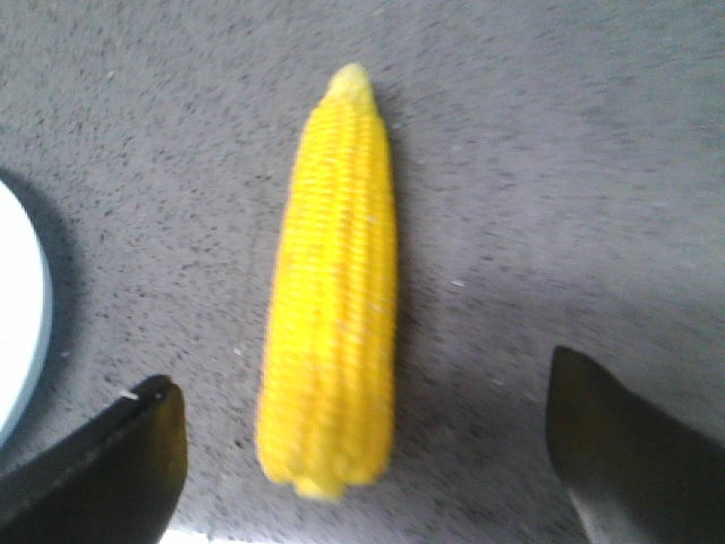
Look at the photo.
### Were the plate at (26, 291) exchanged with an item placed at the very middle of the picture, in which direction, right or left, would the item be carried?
Left.

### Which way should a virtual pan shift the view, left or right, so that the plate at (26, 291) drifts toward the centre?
Left.

